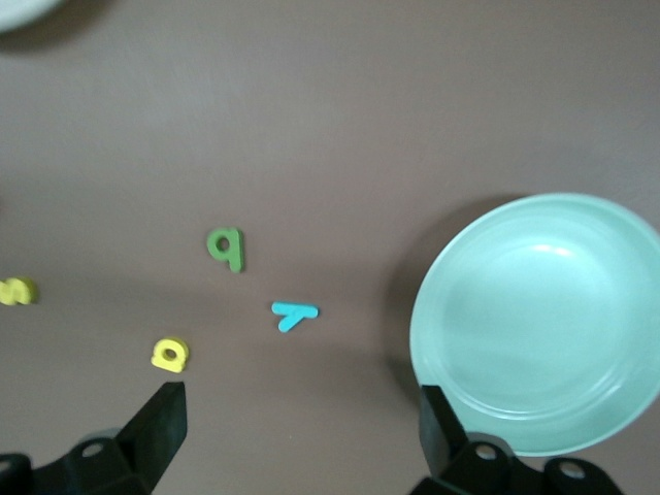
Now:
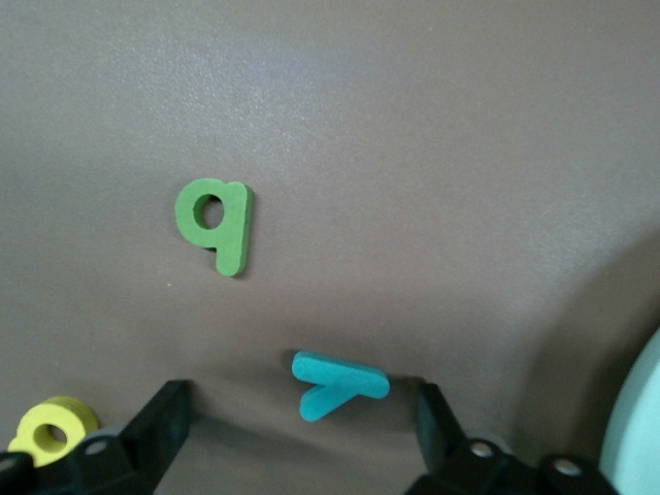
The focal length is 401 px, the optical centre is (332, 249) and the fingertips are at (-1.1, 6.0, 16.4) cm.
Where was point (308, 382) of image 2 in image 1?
[280, 314]
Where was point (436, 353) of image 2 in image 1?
[338, 293]
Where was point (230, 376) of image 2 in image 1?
[244, 317]
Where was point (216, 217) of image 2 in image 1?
[226, 246]
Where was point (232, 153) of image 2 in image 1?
[229, 214]
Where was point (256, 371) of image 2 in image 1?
[255, 313]
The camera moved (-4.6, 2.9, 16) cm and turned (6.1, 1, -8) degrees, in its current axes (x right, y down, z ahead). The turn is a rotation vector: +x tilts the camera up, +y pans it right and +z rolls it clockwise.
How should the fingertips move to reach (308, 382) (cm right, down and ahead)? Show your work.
Match in image 1: (280, 314)
Lens distortion: small
With the camera's turn undone = (280, 314) rotated by (-6.1, -1, 8) degrees = (260, 350)
Disparity in x = 260 - 308 = -48 px
Pixels from centre = 260 - 332 = -72 px
Depth = (focal length × move right - pixels from centre × move ahead) / disparity = (401 × (-4.6) - (-72) × 16) / (-48) = (-1844.6 - (-1152)) / (-48) = -692.6 / (-48) = 14.4 cm
Right of the camera = (x - centre x) × depth / focal length = (308 - 332) × 14.4 / 401 = -0.9 cm
Down from the camera = (y - centre y) × depth / focal length = (382 - 249) × 14.4 / 401 = 4.8 cm
Offset = (right, down, depth) - fingertips = (-0.9, 4.8, 14.4) - (-1.1, 6.0, 16.4) = (0.2, -1.2, -2.0) cm
If I closed now, would that point be between the fingertips? maybe
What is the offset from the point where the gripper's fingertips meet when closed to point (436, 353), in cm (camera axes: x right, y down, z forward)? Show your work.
Match in image 1: (338, 293)
Lens distortion: small
With the camera's turn undone = (338, 293) rotated by (-6.1, -1, 8) degrees = (322, 337)
Disparity in x = 322 - 436 = -114 px
Pixels from centre = 322 - 332 = -10 px
Depth = (focal length × move right - pixels from centre × move ahead) / disparity = (401 × (-4.6) - (-10) × 16) / (-114) = (-1844.6 - (-160)) / (-114) = -1684.6 / (-114) = 14.8 cm
Right of the camera = (x - centre x) × depth / focal length = (436 - 332) × 14.8 / 401 = 3.8 cm
Down from the camera = (y - centre y) × depth / focal length = (353 - 249) × 14.8 / 401 = 3.8 cm
Offset = (right, down, depth) - fingertips = (3.8, 3.8, 14.8) - (-1.1, 6.0, 16.4) = (4.9, -2.2, -1.6) cm
If I closed now, would that point be between the fingertips? no
